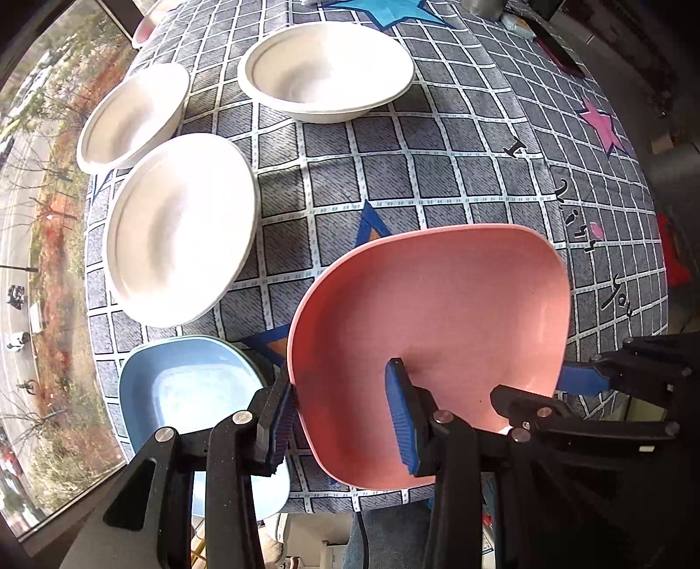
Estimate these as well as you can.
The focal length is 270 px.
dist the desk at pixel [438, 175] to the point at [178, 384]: 0.350m.
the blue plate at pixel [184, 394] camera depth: 0.238m.
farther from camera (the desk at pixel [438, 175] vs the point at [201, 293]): The desk at pixel [438, 175].
